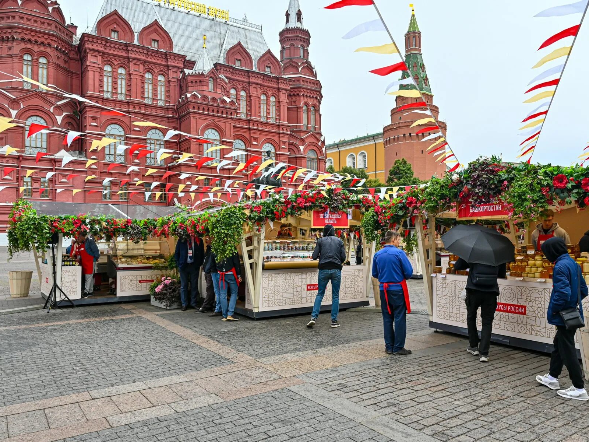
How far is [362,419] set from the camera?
14.2ft

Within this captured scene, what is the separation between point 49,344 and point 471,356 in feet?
22.1

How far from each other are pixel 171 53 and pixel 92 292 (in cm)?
3514

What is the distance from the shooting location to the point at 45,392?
5.28m

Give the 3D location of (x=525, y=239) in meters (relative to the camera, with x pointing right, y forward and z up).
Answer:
(5.23, 10.41, -0.41)

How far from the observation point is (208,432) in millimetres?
4089

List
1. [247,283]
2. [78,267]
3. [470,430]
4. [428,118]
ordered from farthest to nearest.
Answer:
[78,267], [247,283], [428,118], [470,430]

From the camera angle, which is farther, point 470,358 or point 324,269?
point 324,269

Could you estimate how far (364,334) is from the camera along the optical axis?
8195 millimetres

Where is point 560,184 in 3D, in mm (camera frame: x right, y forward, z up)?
(3403, 5856, 463)

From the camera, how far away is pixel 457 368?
19.6 ft

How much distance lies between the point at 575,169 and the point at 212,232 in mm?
6653

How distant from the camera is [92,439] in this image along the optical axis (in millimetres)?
4009

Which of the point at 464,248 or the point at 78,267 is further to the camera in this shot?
the point at 78,267

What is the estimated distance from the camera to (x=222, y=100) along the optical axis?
4263 cm

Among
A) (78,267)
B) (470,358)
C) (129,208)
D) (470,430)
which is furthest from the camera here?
(129,208)

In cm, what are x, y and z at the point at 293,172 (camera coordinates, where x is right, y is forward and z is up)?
(-3, 1513, 157)

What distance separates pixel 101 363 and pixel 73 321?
415cm

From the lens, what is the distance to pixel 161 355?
6867mm

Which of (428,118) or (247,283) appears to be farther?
(247,283)

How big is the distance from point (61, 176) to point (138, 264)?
26.3 metres

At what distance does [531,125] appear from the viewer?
867 centimetres

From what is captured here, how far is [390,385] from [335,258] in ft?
12.6
